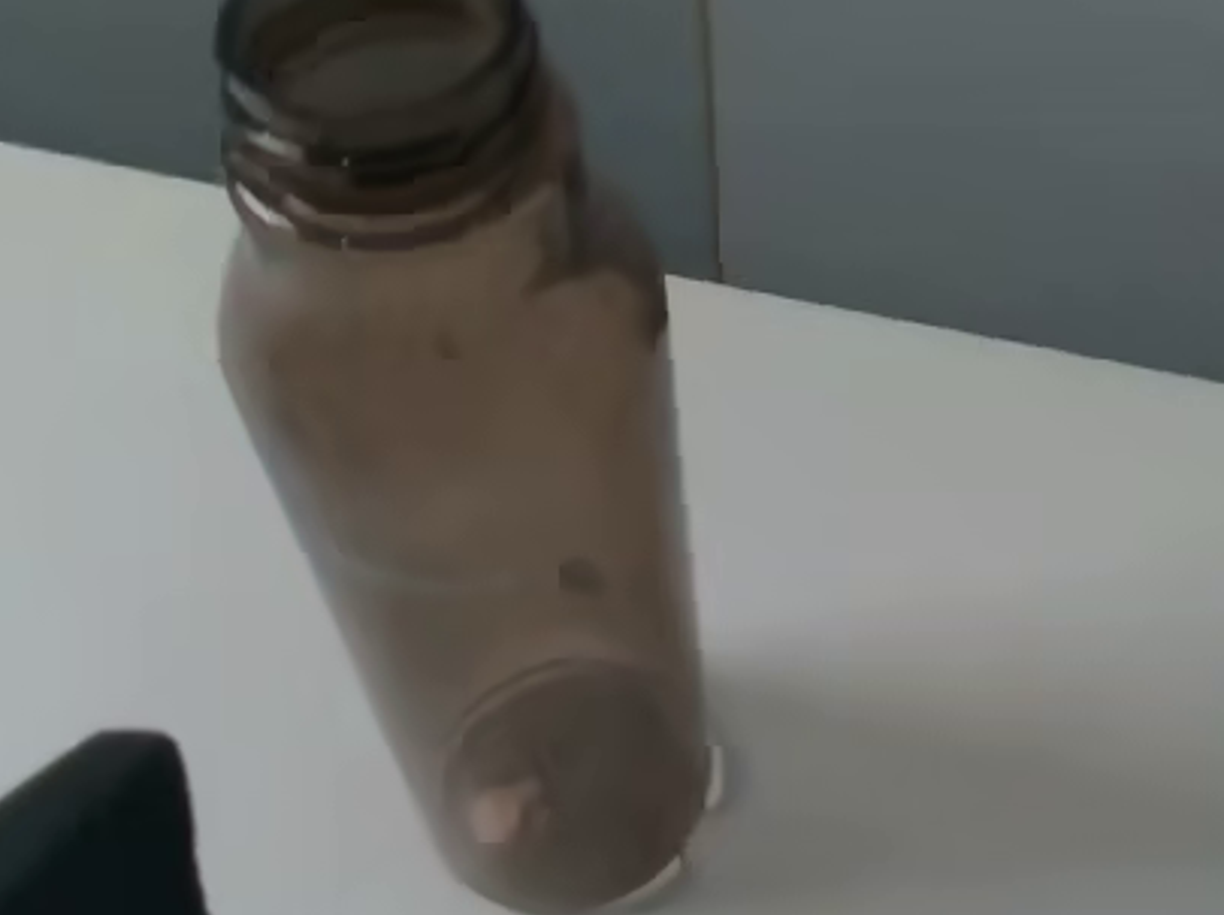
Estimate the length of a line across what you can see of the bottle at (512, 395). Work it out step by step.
Actual size ≈ 6.5 cm
Edges: (282, 500), (665, 326)
Apparent size = √((665 - 282)² + (500 - 326)²) = 421 px
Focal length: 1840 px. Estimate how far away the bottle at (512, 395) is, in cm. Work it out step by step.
Distance from the camera = focal length · actual size / apparent size = 1840 · 6.5 / 421 = 28.4 cm
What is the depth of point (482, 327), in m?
0.262
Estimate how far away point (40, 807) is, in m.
0.104
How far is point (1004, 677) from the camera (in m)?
0.439
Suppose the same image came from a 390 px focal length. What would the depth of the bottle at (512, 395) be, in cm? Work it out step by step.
Distance from the camera = focal length · actual size / apparent size = 390 · 6.5 / 421 = 6.0 cm
